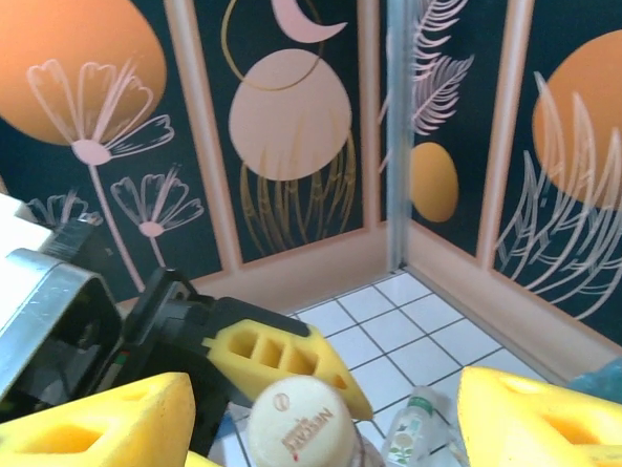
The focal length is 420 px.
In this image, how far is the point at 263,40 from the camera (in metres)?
0.73

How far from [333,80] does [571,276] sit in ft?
1.81

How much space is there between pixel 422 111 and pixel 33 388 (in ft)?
2.84

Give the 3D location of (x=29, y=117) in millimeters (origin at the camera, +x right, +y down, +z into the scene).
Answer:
(-431, -179, 635)

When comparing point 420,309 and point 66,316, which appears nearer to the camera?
point 66,316

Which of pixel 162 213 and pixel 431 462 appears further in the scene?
pixel 162 213

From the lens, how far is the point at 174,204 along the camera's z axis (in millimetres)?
786

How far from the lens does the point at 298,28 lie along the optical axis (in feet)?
2.47

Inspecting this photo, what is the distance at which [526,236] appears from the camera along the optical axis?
2.323 feet

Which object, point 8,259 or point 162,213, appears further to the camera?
point 162,213

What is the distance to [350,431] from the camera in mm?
125

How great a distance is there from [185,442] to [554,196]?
0.69 metres

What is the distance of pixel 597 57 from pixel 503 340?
0.51m

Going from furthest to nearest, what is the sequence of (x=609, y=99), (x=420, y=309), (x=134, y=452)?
(x=420, y=309) → (x=609, y=99) → (x=134, y=452)

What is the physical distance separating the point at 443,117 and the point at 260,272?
501 mm

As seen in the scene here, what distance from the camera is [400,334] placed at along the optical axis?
82.5cm

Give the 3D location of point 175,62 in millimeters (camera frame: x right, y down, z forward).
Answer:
(-225, -284, 689)

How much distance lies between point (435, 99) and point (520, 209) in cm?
27.5

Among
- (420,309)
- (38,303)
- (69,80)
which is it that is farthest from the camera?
(420,309)

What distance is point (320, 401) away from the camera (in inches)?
5.03

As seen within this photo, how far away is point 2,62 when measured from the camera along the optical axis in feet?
1.95

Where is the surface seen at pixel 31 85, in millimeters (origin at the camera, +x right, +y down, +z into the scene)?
(-418, -221, 620)

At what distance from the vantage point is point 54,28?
60.3 cm
